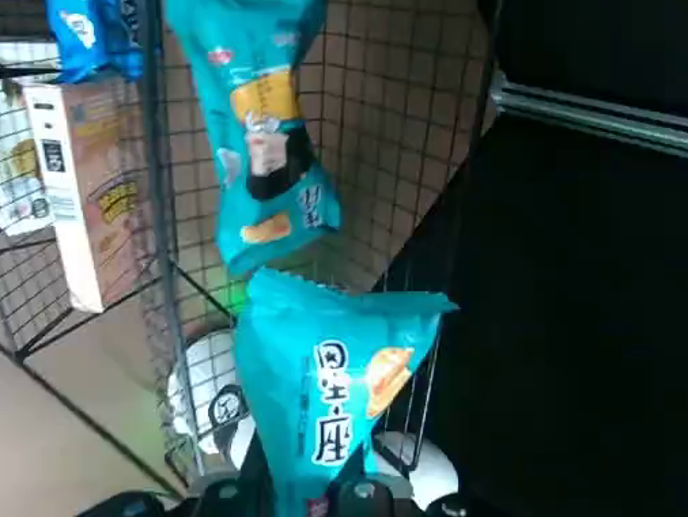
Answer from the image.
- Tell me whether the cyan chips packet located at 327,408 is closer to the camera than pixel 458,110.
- Yes
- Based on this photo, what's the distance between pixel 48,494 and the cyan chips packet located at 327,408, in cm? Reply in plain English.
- The cyan chips packet located at 327,408 lies at a distance from pixel 48,494 of about 69.3 centimeters.
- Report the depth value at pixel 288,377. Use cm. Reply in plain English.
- The camera is separated from pixel 288,377 by 11.3 centimeters.
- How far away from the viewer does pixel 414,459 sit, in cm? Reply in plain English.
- In camera coordinates, pixel 414,459 has a depth of 46.2 centimeters.
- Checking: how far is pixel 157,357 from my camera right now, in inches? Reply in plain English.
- Looking through the camera, pixel 157,357 is about 26.4 inches away.
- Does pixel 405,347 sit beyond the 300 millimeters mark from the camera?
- No
